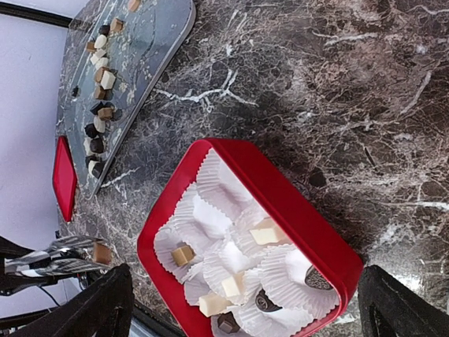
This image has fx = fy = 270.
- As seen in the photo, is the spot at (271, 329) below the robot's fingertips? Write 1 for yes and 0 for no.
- 1
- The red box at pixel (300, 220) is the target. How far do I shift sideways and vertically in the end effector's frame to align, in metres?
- Right by 0.041 m and down by 0.044 m
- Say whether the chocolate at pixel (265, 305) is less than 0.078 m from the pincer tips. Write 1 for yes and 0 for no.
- 0
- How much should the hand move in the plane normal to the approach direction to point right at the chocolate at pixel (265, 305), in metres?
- Right by 0.019 m and down by 0.148 m
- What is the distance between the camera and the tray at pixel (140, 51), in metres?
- 0.388 m
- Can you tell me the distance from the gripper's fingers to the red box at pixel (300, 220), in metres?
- 0.108 m
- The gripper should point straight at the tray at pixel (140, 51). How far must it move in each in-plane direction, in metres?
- Left by 0.166 m and up by 0.058 m
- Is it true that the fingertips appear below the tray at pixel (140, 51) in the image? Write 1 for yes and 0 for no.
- 1
